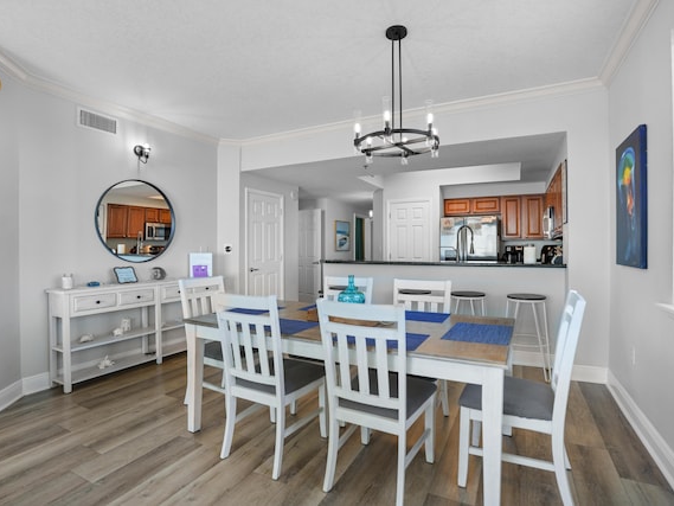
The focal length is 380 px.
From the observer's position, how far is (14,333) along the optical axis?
3.12 metres

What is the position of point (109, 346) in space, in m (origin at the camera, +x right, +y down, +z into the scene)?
(-2.28, 0.94, 3.89)

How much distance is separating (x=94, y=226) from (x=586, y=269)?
4531 millimetres

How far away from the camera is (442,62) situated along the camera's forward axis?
2932 mm

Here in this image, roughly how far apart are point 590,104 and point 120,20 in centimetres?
365

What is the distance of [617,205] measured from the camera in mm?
2846

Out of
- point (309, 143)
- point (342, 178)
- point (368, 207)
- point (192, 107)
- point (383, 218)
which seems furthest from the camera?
point (368, 207)

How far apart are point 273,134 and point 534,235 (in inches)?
178

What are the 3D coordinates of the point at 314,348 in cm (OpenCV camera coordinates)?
(-12, 51, 205)

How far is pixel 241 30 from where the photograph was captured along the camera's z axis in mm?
2553

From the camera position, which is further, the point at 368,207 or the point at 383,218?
the point at 368,207

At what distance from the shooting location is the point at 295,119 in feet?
13.9

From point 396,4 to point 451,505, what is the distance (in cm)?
269

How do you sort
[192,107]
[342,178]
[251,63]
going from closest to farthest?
[251,63], [192,107], [342,178]

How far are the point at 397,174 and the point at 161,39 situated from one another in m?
4.84

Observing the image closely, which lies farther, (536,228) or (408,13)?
(536,228)

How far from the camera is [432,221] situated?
6.58 metres

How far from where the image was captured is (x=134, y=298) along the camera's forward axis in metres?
3.74

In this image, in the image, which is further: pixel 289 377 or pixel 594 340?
pixel 594 340

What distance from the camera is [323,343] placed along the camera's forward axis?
186 centimetres

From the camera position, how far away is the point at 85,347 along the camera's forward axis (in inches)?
134

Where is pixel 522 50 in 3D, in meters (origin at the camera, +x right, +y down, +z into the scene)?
(1.36, -1.48, 2.76)

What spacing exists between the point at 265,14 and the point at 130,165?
96.5 inches
